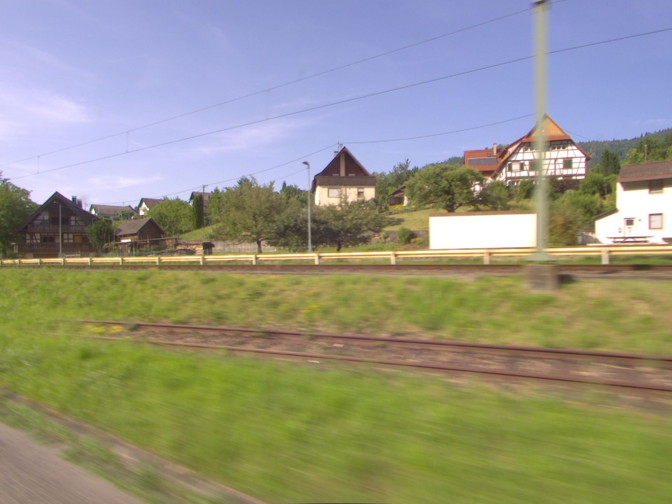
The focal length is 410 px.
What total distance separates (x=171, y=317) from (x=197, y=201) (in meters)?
65.0

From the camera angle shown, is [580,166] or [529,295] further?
[580,166]

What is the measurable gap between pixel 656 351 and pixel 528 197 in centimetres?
5146

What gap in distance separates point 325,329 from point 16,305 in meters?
9.51

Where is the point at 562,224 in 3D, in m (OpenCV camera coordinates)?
(11.87, -1.37, 21.58)

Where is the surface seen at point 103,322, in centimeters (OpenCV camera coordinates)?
(-545, 160, 968)

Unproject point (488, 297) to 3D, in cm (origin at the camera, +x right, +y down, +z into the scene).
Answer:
(315, 91, 848)

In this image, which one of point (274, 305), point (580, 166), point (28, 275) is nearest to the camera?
point (274, 305)

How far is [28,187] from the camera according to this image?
69.0 metres

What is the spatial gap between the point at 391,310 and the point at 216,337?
142 inches

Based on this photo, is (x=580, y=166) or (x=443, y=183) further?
(x=580, y=166)

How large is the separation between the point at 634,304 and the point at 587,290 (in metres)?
0.86

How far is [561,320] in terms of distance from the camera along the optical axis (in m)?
7.36

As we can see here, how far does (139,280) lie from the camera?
12889mm

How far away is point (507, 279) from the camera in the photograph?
943cm

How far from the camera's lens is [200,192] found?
7221cm

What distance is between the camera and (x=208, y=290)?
447 inches

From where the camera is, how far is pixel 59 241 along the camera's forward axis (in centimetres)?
5556

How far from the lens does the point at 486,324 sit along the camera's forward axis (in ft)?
25.2

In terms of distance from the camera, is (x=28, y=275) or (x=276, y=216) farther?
(x=276, y=216)

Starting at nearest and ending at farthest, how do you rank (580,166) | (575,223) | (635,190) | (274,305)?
(274,305), (575,223), (635,190), (580,166)

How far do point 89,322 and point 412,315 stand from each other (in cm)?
740

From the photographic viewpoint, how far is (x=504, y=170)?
60850 millimetres
